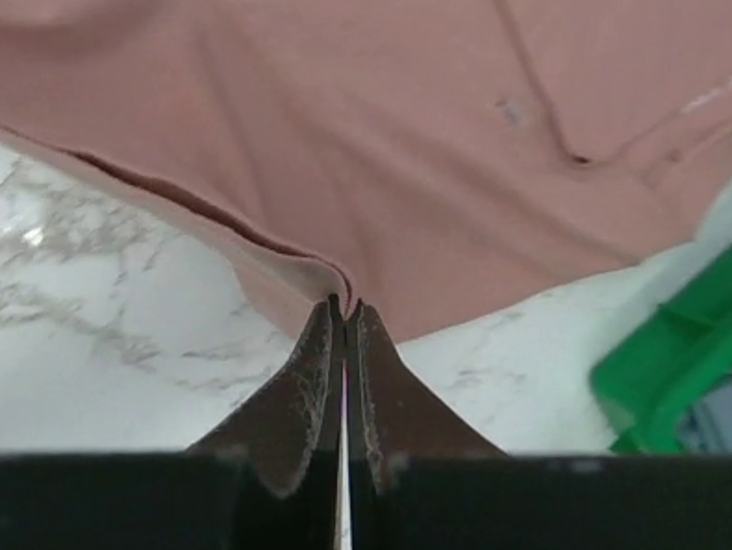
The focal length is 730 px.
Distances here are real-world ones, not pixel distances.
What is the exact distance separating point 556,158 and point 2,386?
0.810ft

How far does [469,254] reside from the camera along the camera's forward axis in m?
0.323

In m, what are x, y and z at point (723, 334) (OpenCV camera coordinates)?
(0.153, 0.025, 0.314)

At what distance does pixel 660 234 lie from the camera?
34.8 cm

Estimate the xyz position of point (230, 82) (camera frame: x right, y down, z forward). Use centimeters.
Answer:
(-5.1, -7.2, 26.5)

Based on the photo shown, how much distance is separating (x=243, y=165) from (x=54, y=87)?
71 millimetres

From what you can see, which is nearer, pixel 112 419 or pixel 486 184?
pixel 112 419

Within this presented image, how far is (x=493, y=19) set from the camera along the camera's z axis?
0.303 meters

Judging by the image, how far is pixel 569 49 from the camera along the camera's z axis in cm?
31.9

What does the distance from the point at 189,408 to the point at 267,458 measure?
224 millimetres

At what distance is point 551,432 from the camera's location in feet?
1.188

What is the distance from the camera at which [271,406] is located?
3.70 inches

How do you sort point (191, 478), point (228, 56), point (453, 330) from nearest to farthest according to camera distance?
point (191, 478)
point (228, 56)
point (453, 330)

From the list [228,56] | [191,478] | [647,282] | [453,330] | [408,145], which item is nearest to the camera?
[191,478]

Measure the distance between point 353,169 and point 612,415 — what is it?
7.07 inches

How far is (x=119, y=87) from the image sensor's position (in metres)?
0.248

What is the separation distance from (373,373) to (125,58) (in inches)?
7.42

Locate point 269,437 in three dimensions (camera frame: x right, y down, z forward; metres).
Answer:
(-0.011, 0.018, 0.083)

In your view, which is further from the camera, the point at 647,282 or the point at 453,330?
the point at 647,282

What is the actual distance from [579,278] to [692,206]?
7.1 centimetres

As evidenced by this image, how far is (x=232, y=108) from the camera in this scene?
0.877 feet

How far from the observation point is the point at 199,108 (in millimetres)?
260

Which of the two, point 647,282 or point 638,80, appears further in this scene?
point 647,282
